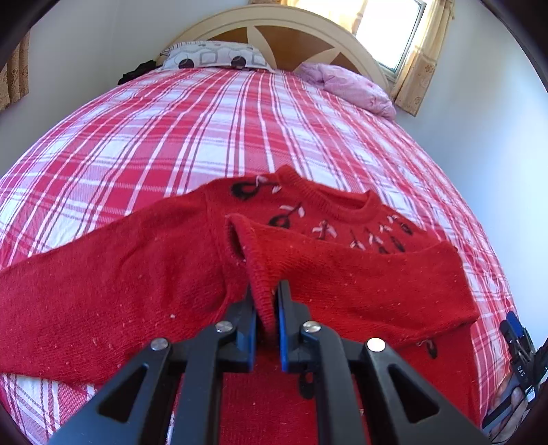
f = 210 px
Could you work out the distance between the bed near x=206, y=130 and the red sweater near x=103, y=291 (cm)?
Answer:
approximately 29.3 centimetres
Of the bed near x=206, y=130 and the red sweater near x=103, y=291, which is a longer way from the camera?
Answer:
the bed
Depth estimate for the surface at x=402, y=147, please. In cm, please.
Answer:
approximately 64.9 centimetres
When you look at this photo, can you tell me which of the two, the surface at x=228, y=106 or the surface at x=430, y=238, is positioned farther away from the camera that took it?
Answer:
the surface at x=228, y=106
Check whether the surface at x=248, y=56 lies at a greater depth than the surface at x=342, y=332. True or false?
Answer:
true
